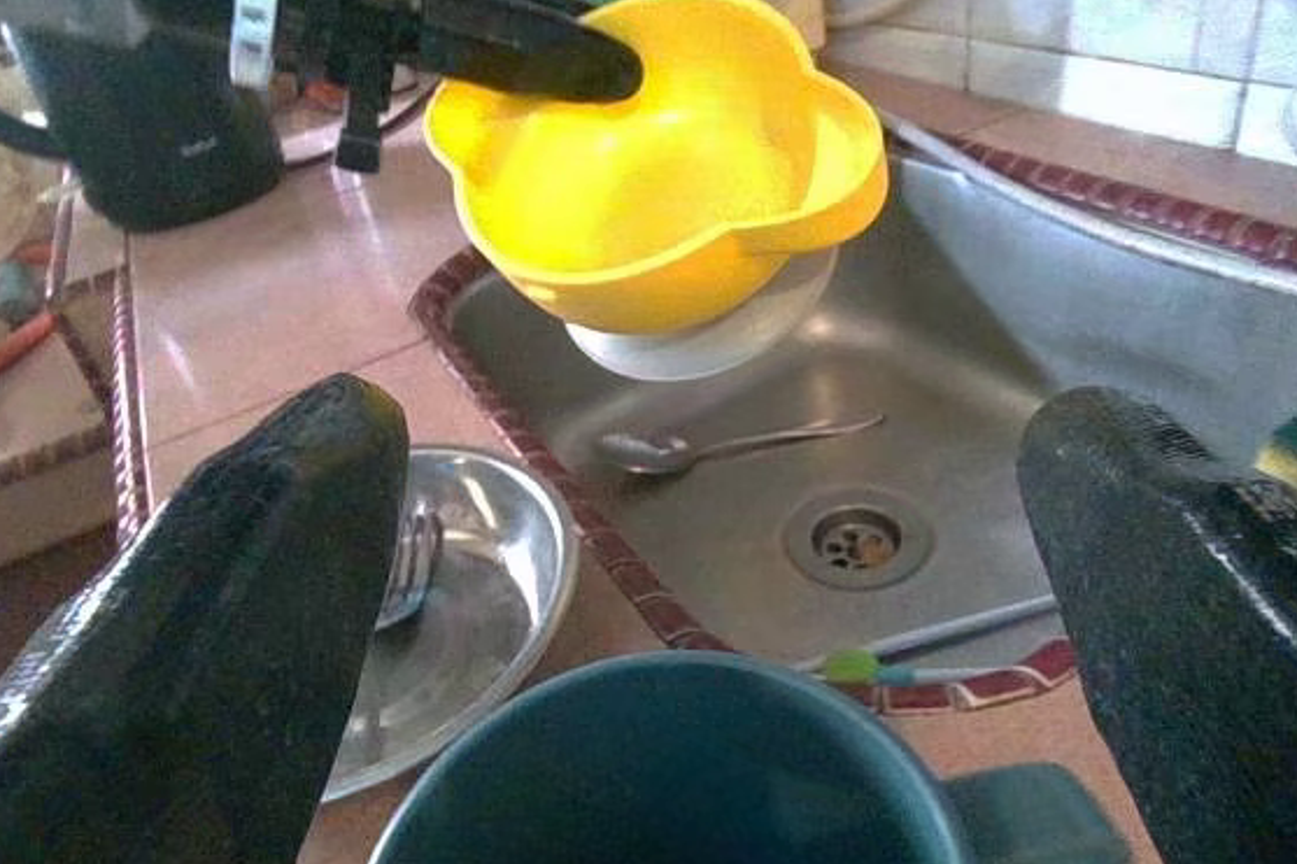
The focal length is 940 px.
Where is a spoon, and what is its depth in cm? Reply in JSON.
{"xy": [632, 452], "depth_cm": 61.6}
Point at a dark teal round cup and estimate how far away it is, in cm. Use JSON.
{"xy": [657, 797], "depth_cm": 17.0}
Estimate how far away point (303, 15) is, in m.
0.257
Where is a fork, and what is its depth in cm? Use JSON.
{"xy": [420, 541], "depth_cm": 33.2}
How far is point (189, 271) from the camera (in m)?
0.644
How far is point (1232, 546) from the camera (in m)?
0.067
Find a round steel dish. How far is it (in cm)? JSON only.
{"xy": [441, 669], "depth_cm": 29.4}
